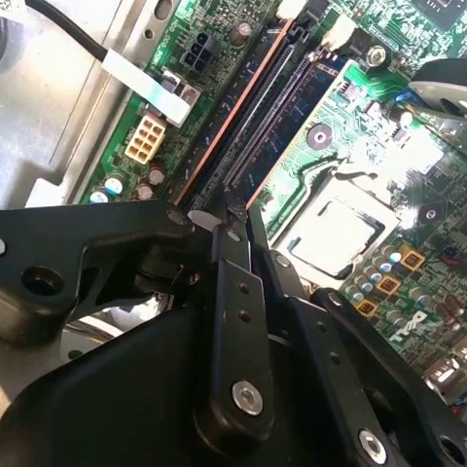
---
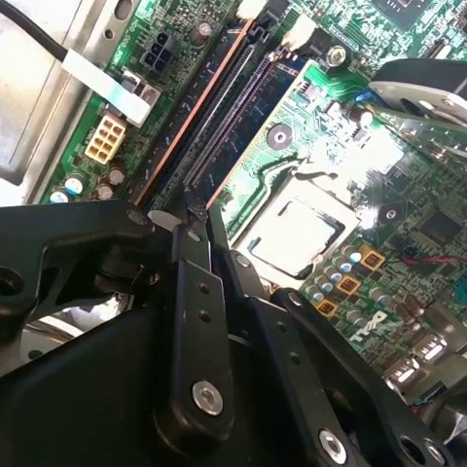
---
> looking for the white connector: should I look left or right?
left
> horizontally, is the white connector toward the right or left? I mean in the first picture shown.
left
